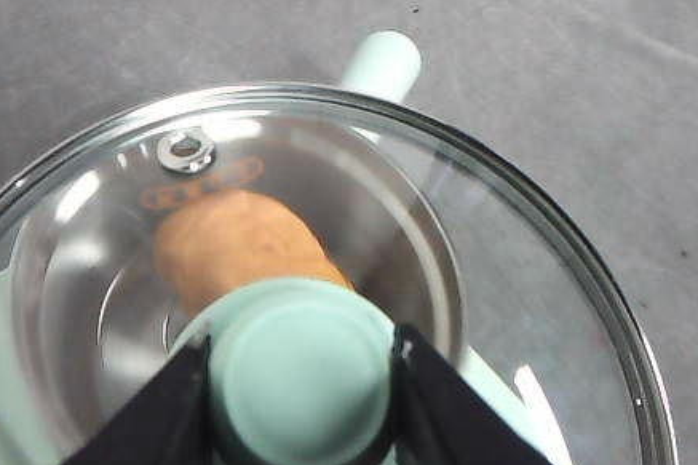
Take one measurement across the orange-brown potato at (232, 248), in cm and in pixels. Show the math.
True span ≈ 3.9 cm
Opposite edges: (155, 263), (312, 234)
Apparent span = √((312 − 155)² + (263 − 234)²) = 160 px
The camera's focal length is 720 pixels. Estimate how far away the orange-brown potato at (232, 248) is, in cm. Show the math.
Distance = focal length × true span / apparent span = 720 × 3.9 / 160 = 17.6 cm
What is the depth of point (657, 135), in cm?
51.5
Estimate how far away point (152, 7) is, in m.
0.495
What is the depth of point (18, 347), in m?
0.158
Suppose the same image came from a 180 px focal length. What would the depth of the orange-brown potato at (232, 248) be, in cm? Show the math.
Distance = focal length × true span / apparent span = 180 × 3.9 / 160 = 4.4 cm
